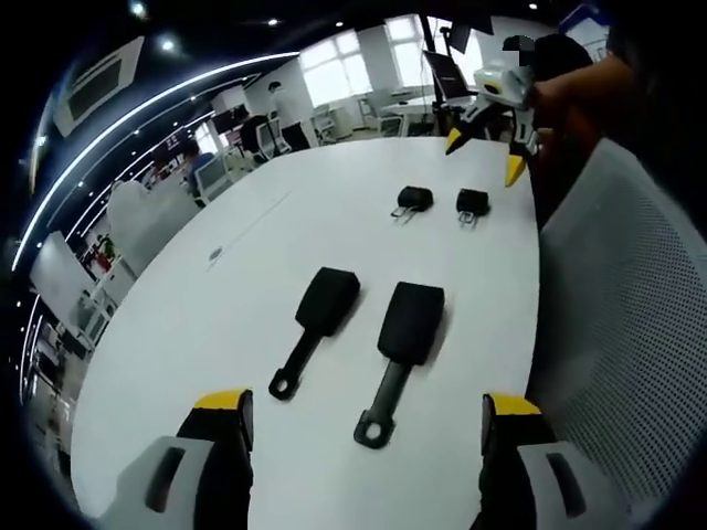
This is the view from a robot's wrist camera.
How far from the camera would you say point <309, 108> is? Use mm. Approx. 3282mm.
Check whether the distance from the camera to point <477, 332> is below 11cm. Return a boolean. False
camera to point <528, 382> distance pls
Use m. Approx. 0.161m.
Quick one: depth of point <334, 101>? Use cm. Approx. 332.2cm.
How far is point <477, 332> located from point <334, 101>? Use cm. Approx. 457.3cm.
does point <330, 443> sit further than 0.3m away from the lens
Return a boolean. False
